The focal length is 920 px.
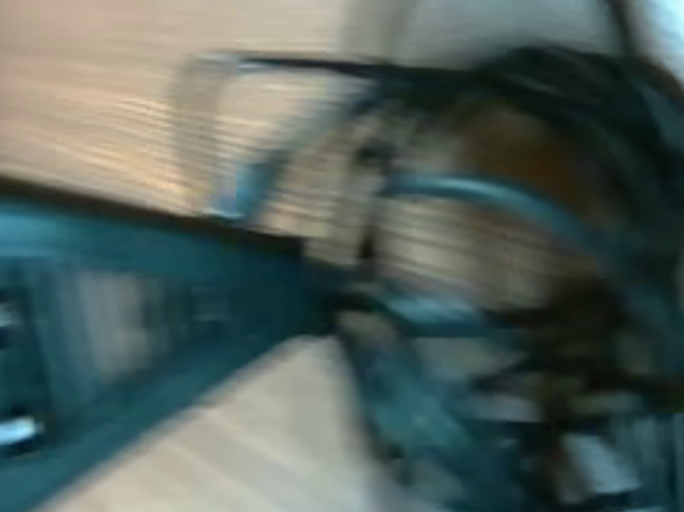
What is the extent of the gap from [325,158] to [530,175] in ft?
0.26

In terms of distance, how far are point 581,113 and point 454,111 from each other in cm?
4.2

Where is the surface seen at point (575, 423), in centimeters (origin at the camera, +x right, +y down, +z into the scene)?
(4.6, 3.3, 17.4)

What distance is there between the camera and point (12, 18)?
47.5cm

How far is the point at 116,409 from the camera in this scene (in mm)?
175

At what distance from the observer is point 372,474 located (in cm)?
25.0

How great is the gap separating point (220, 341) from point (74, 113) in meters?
0.27

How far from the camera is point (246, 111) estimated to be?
29.3 cm

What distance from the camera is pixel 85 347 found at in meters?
0.17

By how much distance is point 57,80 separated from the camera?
43.0cm

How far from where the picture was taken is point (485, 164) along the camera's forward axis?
20.2cm

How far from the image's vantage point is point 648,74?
16.4 centimetres

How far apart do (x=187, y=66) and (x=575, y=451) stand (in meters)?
0.20

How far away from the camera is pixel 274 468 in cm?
29.5

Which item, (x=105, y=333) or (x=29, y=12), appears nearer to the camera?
(x=105, y=333)

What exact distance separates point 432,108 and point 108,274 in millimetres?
84

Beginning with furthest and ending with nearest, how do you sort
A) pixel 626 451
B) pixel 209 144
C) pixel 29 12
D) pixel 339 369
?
pixel 29 12 > pixel 209 144 > pixel 339 369 > pixel 626 451

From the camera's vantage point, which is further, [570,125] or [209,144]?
[209,144]

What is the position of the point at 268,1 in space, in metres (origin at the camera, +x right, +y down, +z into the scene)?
(-0.020, -0.075, 0.277)

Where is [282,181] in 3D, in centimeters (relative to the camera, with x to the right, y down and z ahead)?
(-1.6, -2.2, 27.6)

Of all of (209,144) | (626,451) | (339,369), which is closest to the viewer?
(626,451)

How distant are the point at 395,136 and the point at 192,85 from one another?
0.378 feet
